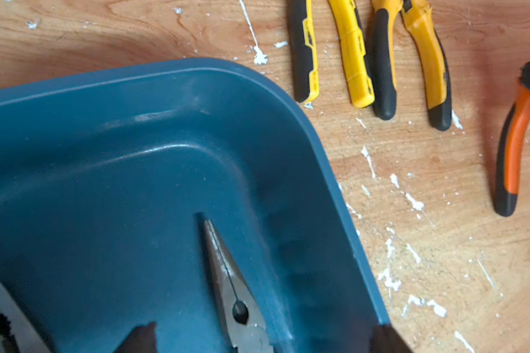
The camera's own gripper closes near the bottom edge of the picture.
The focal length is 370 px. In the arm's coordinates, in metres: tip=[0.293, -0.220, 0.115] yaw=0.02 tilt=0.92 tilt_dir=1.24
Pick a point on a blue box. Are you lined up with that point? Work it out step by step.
Blue box: at (65, 177)
Where the gripper would land if lowered straight down: (175, 317)
Error right in the picture ≈ -0.057 m
Error up in the picture ≈ 0.058 m
Picture right, in the arm's axes = (cos(yaw), sin(yaw)) = (cos(0.02), sin(0.02)) = (1.000, 0.020)
Picture up, in the arm's axes = (-sin(yaw), cos(yaw)) = (-0.020, 1.000)
Move = error right × picture right + error up × picture up = -0.057 × (1.000, 0.020) + 0.058 × (-0.020, 1.000) = (-0.058, 0.057) m
Target = tip + move = (0.293, -0.220) + (-0.058, 0.057) = (0.235, -0.163) m
Distance to move = √((-0.058)² + 0.057²) = 0.081 m
Lined up (within 0.02 m)? 0.081 ≥ 0.02, so no
